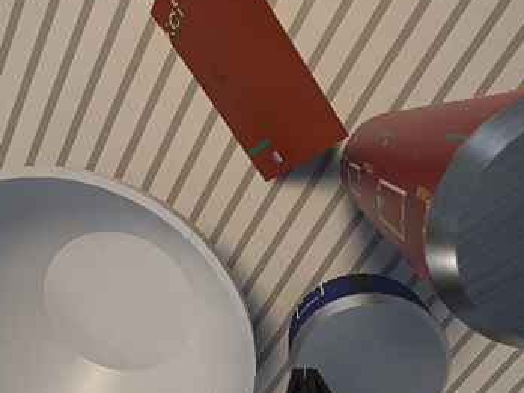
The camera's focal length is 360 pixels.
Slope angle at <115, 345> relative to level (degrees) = 0
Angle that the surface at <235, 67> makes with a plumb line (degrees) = 45
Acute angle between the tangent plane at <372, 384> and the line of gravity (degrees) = 90
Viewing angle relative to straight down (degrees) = 11
